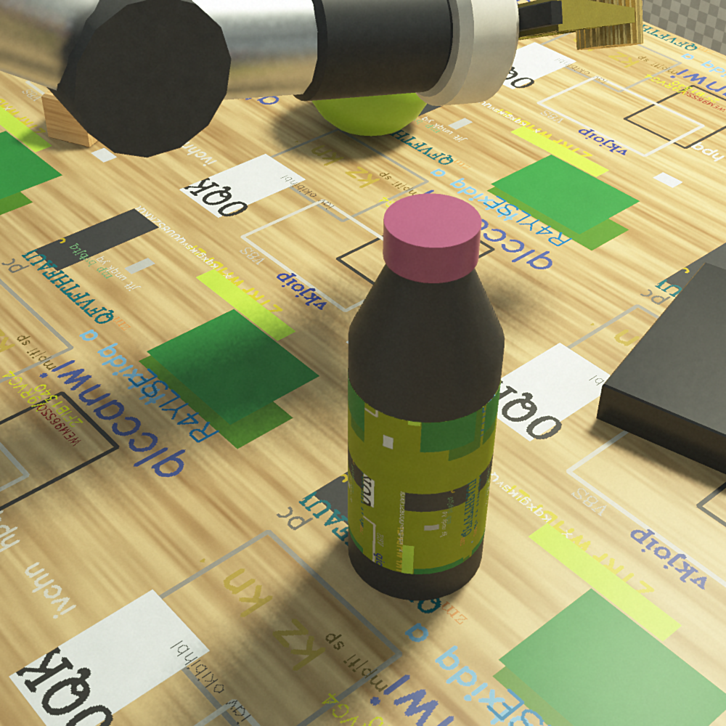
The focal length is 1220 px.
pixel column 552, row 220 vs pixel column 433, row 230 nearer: pixel column 433, row 230
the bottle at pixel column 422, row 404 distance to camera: 0.387 meters
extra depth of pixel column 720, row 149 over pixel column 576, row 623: 0.261 meters
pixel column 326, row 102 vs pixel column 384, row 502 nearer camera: pixel column 384, row 502
